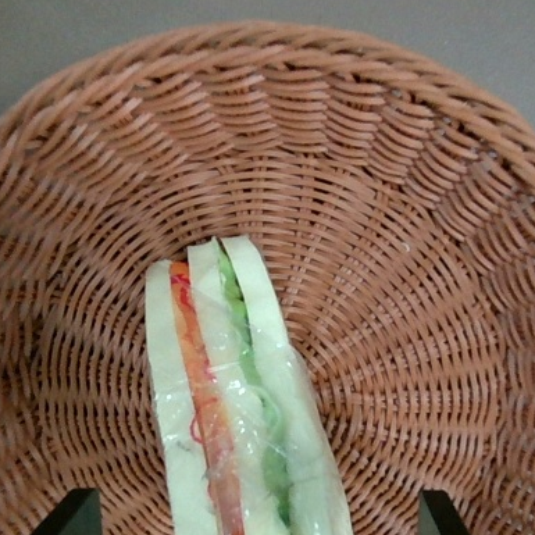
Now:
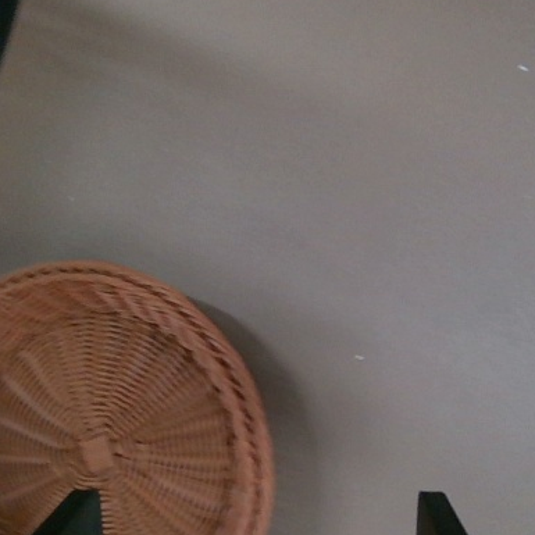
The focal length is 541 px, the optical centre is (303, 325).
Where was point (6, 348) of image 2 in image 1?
[103, 196]
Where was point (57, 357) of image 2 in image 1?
[201, 226]
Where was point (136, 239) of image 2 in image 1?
[367, 28]
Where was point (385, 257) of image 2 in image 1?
out of view
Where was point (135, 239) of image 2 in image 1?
[364, 28]
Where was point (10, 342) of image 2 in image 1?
[113, 186]
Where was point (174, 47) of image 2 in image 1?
out of view
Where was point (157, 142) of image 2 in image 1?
out of view
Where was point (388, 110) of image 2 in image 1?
out of view
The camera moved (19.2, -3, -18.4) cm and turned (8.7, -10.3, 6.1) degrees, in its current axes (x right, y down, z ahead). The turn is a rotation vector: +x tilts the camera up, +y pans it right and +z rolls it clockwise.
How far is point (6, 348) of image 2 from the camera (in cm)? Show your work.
Match in image 1: (103, 196)
Lens distortion: small
With the camera's turn undone = (103, 196) rotated by (-8.7, 10.3, -6.1) degrees = (203, 300)
Disparity in x = 203 - 6 = 197 px
Pixels from centre = 203 - 303 = -100 px
Depth = (focal length × move right - pixels from centre × move ahead) / disparity = (541 × 19.2 - (-100) × (-18.4)) / 197 = (10387.2 - 1840) / 197 = 8547.2 / 197 = 43.4 cm
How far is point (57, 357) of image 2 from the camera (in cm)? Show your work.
Match in image 1: (201, 226)
Lens distortion: small
With the camera's turn undone = (201, 226) rotated by (-8.7, 10.3, -6.1) degrees = (295, 316)
Disparity in x = 295 - 57 = 238 px
Pixels from centre = 295 - 303 = -8 px
Depth = (focal length × move right - pixels from centre × move ahead) / disparity = (541 × 19.2 - (-8) × (-18.4)) / 238 = (10387.2 - 147.2) / 238 = 10240 / 238 = 43.0 cm
